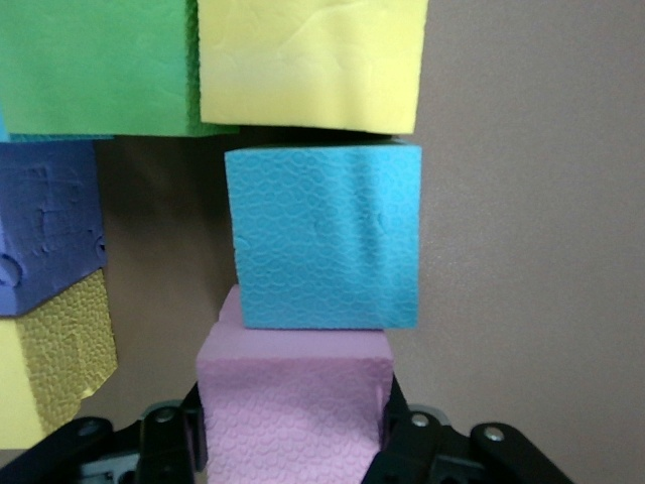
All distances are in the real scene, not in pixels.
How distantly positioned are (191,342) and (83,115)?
0.414ft

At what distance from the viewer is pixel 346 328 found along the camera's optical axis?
0.437ft

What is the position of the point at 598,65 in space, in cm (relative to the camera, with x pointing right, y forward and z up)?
(10.9, 15.5, 7.2)

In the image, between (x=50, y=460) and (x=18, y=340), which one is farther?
(x=18, y=340)

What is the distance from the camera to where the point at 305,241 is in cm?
12.5

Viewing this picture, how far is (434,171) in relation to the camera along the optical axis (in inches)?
6.74

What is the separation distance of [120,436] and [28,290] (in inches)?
2.79

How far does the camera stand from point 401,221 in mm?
121

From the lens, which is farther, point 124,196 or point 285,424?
point 124,196

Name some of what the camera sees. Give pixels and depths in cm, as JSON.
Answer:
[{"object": "light blue block", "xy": [325, 238], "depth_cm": 12.4}, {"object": "green block", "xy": [96, 67], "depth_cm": 11.2}, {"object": "yellow block", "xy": [313, 61], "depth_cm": 10.8}, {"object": "purple block", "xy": [45, 238], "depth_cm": 15.0}, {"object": "held pink block", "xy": [294, 407], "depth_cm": 12.1}]

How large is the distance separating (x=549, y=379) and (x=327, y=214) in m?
0.156

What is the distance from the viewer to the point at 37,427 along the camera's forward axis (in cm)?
15.5

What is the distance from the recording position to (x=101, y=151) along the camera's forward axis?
18.0 centimetres

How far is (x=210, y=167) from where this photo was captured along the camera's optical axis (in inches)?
7.01

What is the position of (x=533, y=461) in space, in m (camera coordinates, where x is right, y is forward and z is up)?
(0.051, 0.095, -0.053)

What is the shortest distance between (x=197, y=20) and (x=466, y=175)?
0.394ft

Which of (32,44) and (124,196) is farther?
(124,196)

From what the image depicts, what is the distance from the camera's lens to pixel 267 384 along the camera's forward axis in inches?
4.69
